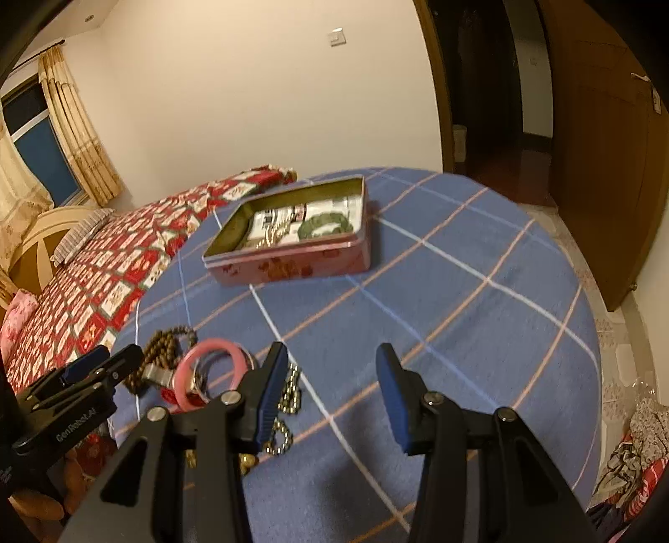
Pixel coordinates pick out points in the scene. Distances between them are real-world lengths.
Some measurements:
distance from the spot at (212, 455) to the spot at (389, 447) is roughly 12 centimeters
The camera sees the spot at (423, 154) at a depth of 121 centimeters.
The picture puts the spot at (350, 351) at a depth of 20 centimeters.
The direct distance between the spot at (407, 374) and the spot at (423, 154) works out to 144 centimeters.
The picture puts the spot at (211, 300) at a depth of 30 centimeters.
Depth-wise, the spot at (407, 374) exceeds the spot at (212, 455) by 4 centimeters.
The distance from the camera to the spot at (389, 447) is 13 centimeters.
